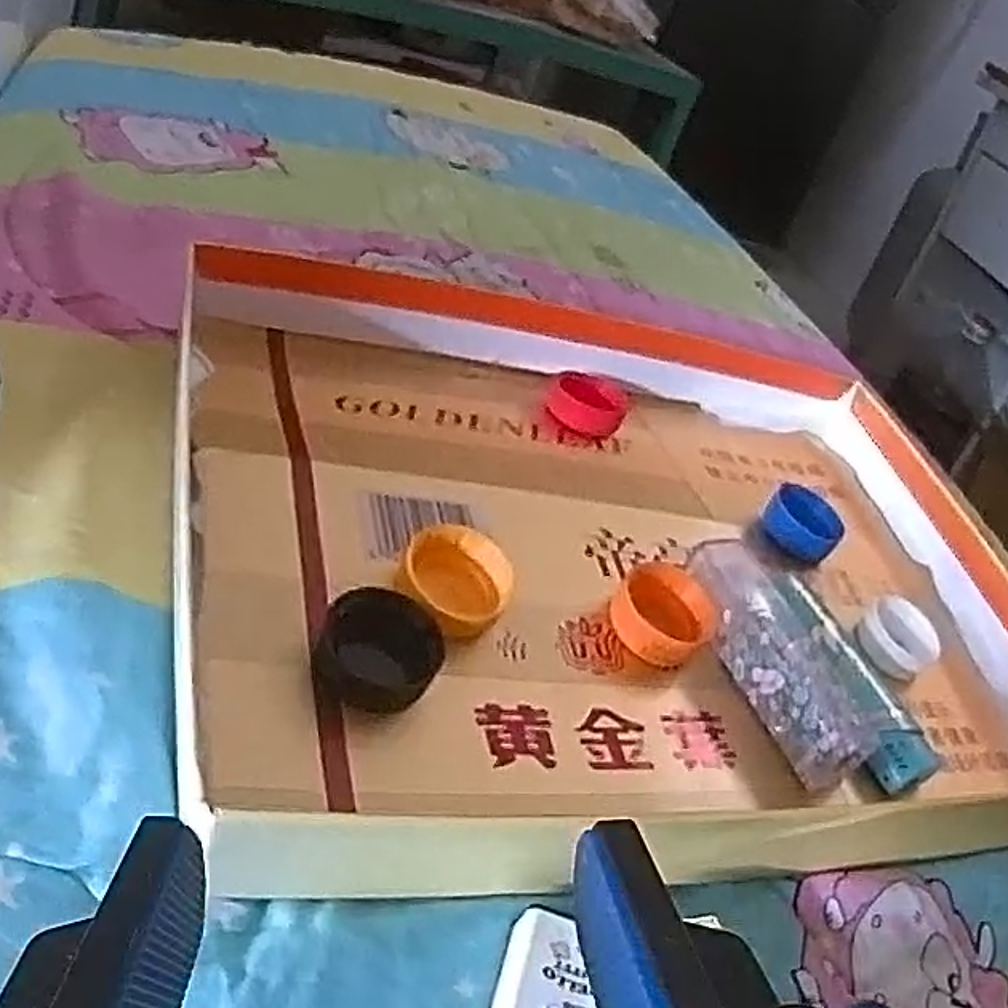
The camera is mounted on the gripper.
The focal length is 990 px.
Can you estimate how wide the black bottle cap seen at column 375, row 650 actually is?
2.9 centimeters

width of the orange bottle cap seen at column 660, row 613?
3.0 centimeters

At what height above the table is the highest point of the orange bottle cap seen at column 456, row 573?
1.7 centimeters

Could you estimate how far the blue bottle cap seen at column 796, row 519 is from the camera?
34.9 centimeters

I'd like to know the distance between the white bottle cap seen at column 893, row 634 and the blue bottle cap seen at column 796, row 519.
5.9 centimeters

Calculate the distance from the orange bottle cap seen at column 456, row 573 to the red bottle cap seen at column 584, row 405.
11.7 centimeters

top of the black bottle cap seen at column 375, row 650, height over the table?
1.6 centimeters

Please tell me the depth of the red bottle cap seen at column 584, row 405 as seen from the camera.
35.1 centimeters

